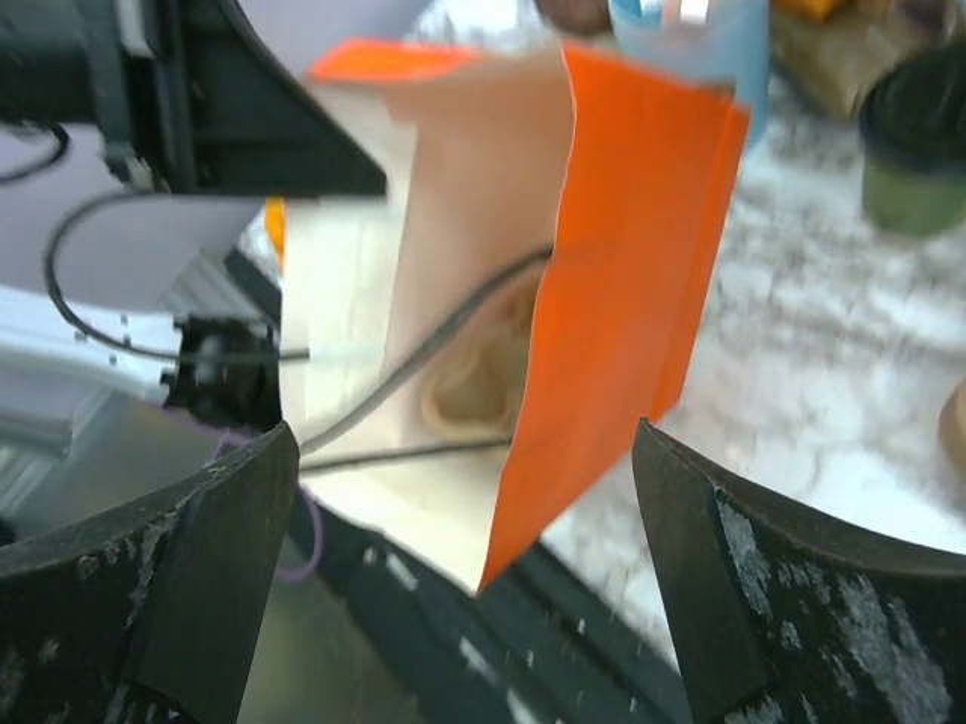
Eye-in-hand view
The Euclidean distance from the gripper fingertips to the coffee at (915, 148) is 0.342 metres.
